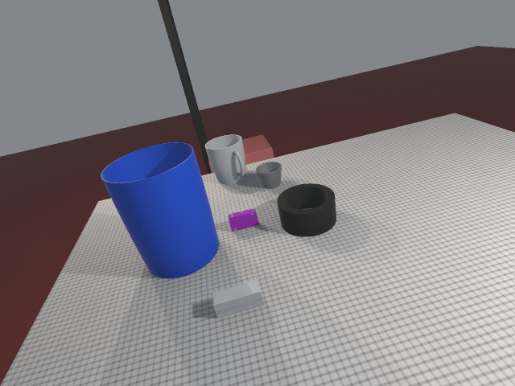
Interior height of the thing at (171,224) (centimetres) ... 17.4 cm
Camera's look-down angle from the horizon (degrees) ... 29°
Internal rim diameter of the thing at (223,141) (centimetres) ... 8.6 cm
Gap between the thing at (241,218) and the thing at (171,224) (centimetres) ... 2.8 cm
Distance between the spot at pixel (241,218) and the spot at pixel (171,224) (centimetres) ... 15.6 cm
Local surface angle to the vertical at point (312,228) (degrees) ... 0°
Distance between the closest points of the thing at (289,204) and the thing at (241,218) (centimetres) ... 4.2 cm
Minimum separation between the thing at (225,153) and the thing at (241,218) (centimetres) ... 15.5 cm
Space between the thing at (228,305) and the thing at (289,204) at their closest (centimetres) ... 13.4 cm
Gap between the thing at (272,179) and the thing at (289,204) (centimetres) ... 9.0 cm
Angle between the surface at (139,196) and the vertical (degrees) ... 0°
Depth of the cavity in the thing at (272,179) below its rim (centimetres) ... 3.9 cm
